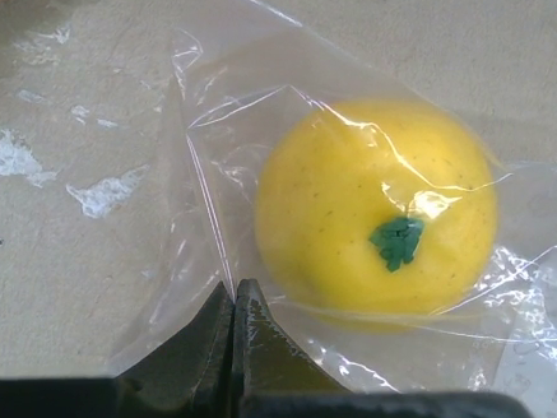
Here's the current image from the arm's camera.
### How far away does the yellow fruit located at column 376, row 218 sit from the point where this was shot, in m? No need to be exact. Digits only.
0.14

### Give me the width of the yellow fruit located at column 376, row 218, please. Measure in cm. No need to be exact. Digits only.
7

